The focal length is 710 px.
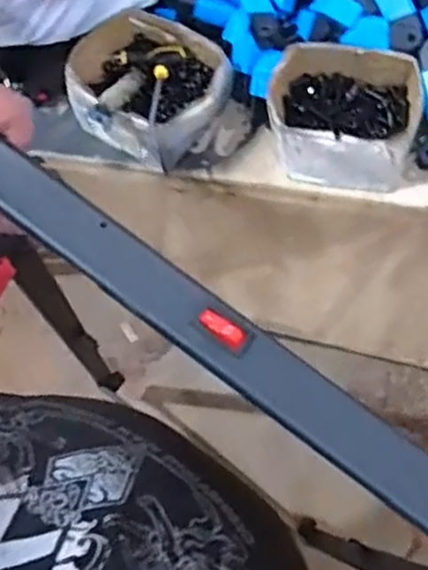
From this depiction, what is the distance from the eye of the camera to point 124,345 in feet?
5.043

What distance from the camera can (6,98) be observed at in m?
0.380

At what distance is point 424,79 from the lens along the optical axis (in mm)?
707

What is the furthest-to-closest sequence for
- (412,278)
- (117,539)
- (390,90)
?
(412,278)
(390,90)
(117,539)

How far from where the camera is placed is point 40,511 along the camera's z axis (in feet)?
1.050

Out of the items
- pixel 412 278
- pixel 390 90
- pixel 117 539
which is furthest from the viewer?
pixel 412 278

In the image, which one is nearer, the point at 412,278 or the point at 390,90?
the point at 390,90

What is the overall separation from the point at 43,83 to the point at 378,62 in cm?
40.5

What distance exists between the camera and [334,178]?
74.8cm

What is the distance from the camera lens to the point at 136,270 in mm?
363

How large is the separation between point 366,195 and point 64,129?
1.173 ft

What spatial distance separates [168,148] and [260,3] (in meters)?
0.204

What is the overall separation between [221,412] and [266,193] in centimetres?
70.2

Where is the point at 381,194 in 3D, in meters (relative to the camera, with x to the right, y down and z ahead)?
(0.185, -0.100, 0.761)

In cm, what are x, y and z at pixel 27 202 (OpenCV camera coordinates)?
(-9.3, -4.3, 37.3)

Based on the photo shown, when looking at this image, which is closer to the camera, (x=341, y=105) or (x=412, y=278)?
(x=341, y=105)

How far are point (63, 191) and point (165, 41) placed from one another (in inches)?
18.81

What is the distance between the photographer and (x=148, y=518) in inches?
13.24

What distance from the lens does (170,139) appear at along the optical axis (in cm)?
75.0

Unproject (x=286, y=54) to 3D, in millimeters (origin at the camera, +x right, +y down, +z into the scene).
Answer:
(78, -252, 747)

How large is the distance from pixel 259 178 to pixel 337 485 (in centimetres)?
71.5

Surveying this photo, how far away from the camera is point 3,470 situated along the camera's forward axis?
12.96 inches
